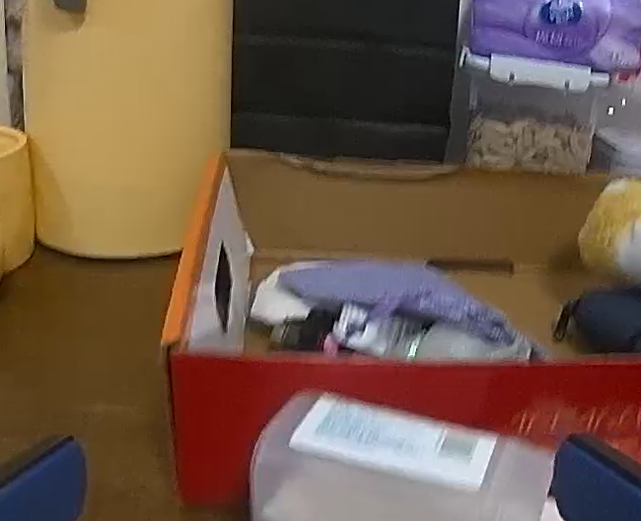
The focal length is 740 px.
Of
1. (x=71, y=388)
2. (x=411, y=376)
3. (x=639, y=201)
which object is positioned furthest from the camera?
(x=639, y=201)

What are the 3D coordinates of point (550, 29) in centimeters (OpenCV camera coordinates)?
(17.3, -17.4, 51.6)

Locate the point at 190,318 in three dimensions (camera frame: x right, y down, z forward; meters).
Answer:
(-0.046, 0.020, 0.257)

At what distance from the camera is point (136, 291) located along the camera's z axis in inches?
16.43

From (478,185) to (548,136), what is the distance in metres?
0.142

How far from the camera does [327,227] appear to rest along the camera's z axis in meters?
0.456

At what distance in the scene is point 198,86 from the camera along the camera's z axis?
1.449 feet

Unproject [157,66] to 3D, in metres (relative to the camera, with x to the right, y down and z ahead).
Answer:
(-0.096, -0.114, 0.418)

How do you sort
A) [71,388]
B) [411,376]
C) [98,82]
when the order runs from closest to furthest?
[411,376], [71,388], [98,82]

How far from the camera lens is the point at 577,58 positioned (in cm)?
52.1

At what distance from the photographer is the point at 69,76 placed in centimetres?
40.9

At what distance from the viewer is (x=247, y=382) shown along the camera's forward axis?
9.17 inches

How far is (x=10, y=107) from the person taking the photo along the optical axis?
1.735 ft

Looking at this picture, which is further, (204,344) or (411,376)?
(204,344)

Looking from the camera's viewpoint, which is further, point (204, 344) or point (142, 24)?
point (142, 24)

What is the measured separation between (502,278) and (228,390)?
269 mm

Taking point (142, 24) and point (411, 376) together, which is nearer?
point (411, 376)

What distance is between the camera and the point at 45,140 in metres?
0.432

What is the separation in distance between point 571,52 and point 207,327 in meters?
0.378

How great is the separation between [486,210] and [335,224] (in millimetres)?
96

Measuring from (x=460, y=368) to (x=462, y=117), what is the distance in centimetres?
40.9

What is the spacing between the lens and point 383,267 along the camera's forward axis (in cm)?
35.7

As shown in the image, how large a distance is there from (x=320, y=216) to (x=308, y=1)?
191mm
